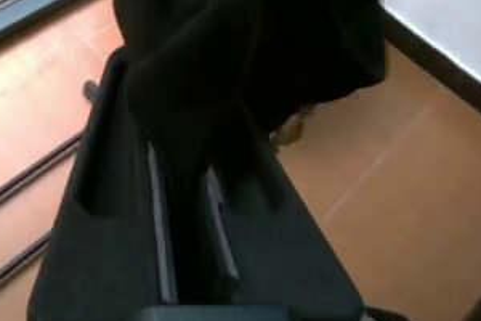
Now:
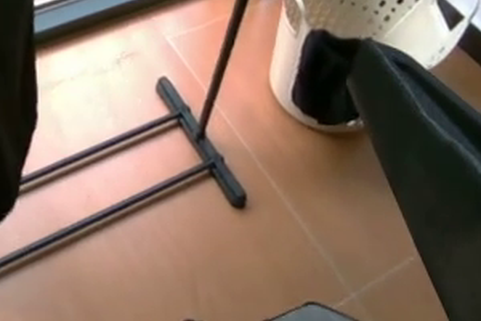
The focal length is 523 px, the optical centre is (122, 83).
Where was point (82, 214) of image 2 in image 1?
[37, 233]
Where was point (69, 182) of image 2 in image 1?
[17, 204]
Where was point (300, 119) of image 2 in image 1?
hidden
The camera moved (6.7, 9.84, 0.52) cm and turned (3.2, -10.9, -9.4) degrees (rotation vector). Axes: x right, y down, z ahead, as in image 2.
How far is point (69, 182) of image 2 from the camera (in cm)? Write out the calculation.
Same point in image 1: (17, 204)
Lens distortion: small
Without the rotation = (17, 204) rotated by (-3.2, 10.9, 9.4) degrees = (96, 221)
Parallax in y = 221 - 182 = 39 px
Pixels from centre = 221 - 83 = 138 px
Depth = (focal length × move down - pixels from centre × move ahead) / parallax = (523 × 9.84 - 138 × 0.52) / 39 = (5146.32 - 71.76) / 39 = 5074.56 / 39 = 130.1 cm
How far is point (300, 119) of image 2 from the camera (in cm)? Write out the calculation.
Same point in image 1: hidden, so can't triangulate
Depth by eye ≈ 137.3 cm
